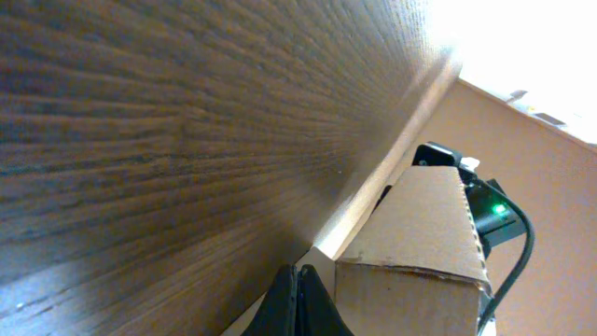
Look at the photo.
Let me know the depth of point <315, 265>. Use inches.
11.3

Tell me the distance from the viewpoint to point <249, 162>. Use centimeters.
8.6

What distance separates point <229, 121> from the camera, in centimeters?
6.6

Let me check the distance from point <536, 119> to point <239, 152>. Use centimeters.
97.6

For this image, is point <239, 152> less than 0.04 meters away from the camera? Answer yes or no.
No.

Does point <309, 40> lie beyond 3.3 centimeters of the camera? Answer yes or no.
Yes.

